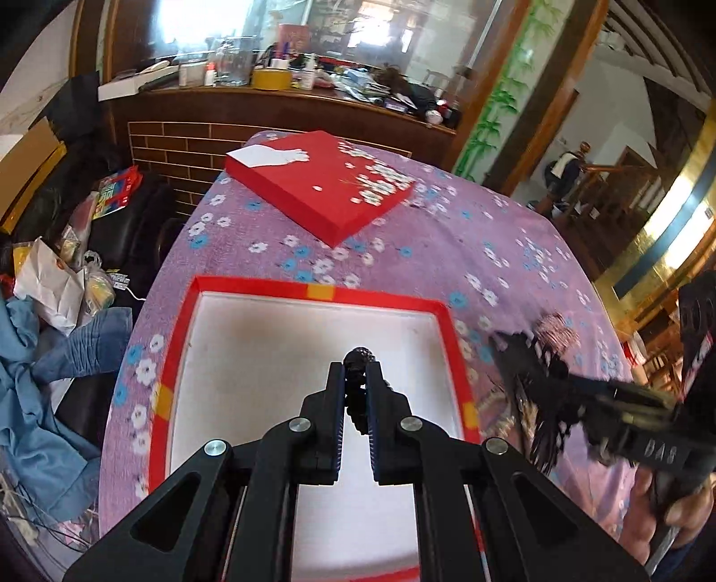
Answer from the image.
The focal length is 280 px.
**Distance of pixel [161, 269] from the lens, in millimetres?**
About 254 millimeters

**What depth would a depth sensor at the camera report for pixel [330, 342], in millimetres?**
About 255 millimeters

**Quick one: depth of pixel [273, 150], in millimetres?**
About 384 millimeters

**Pixel [284, 233] and pixel [262, 392]: which one is nearer to the camera?**
Pixel [262, 392]

**Please tell me the depth of pixel [142, 336] as seen from the camera. [millimetres]**
About 203 millimeters

**For the log: distance between pixel [209, 329] and pixel [262, 392], in millimetres?**
About 78 millimeters

**If you measured straight from pixel [142, 336] to pixel [284, 233] with a ruler, what would you get, in millimetres?**
About 212 millimeters

